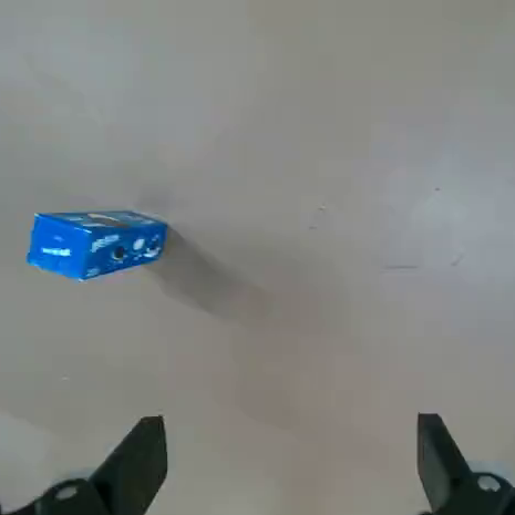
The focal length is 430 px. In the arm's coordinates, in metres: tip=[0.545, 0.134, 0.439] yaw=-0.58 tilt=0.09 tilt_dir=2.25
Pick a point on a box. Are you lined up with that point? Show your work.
Box: at (82, 246)
Spot straight below the gripper: (341, 279)
Offset right in the image ~ -0.251 m
Offset up in the image ~ 0.053 m
Image right, in the arm's axes = (cos(yaw), sin(yaw)) = (cos(-0.58), sin(-0.58)) = (0.836, -0.548)
Image up, in the arm's axes = (-sin(yaw), cos(yaw)) = (0.548, 0.836)
Move = offset right * image right + offset up * image up = -0.251 * (0.836, -0.548) + 0.053 * (0.548, 0.836) = (-0.181, 0.182) m
New position = tip + move = (0.545, 0.134) + (-0.181, 0.182) = (0.364, 0.316) m
Distance to move = sqrt((-0.181)**2 + 0.182**2) = 0.257 m
Lined up (within 0.02 m)? 0.257 >= 0.02, so no
